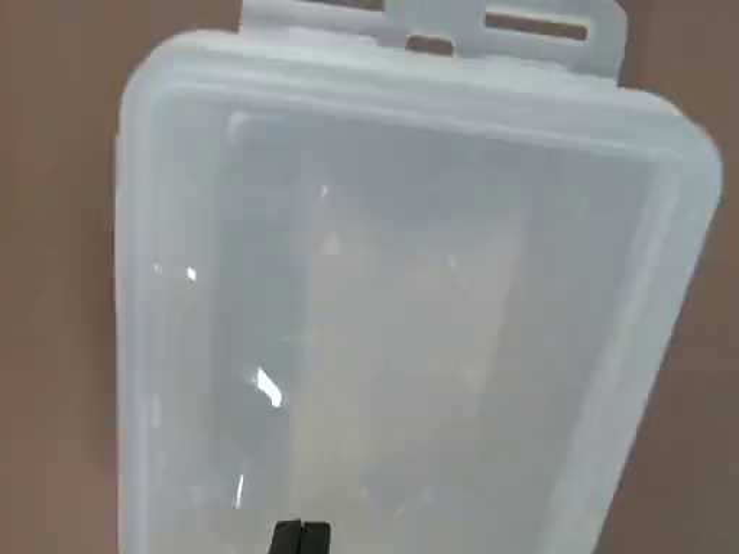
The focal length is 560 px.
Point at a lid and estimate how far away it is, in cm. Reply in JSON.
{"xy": [404, 268], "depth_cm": 25.4}
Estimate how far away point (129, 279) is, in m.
0.177
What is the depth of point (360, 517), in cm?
29.6
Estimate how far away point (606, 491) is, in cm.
25.9
